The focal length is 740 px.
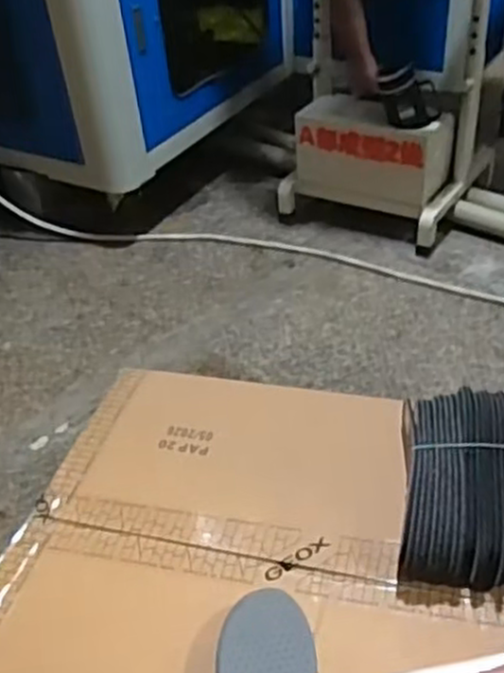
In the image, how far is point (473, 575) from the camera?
23.31 inches

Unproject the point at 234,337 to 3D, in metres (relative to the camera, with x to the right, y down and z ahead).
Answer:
(-0.036, 0.004, 1.530)

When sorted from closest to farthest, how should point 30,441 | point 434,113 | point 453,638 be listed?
point 453,638 < point 30,441 < point 434,113

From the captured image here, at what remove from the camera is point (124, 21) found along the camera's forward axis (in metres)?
1.62

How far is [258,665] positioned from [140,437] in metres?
0.33

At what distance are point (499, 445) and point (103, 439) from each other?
0.41 metres

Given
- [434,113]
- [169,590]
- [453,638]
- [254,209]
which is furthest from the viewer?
[254,209]

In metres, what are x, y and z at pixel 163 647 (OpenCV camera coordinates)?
(-0.074, 0.260, 0.599)

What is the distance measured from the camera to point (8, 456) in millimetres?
1311

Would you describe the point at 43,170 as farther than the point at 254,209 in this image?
No

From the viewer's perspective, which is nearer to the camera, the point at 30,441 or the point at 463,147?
the point at 30,441

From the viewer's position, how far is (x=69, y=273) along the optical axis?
1807 mm

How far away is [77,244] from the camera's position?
6.295 ft

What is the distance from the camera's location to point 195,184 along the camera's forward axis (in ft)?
6.90

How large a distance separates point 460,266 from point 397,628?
1237 millimetres

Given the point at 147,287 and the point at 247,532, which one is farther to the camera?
the point at 147,287

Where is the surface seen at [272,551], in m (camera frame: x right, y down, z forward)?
(0.019, 0.198, 0.665)

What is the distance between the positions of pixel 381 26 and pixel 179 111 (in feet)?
1.82

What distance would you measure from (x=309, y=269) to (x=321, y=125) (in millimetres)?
336

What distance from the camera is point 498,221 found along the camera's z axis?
1774mm

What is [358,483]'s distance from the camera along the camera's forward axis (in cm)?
71.4

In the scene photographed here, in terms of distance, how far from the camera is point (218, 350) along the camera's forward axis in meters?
1.49

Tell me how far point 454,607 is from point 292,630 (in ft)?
0.50
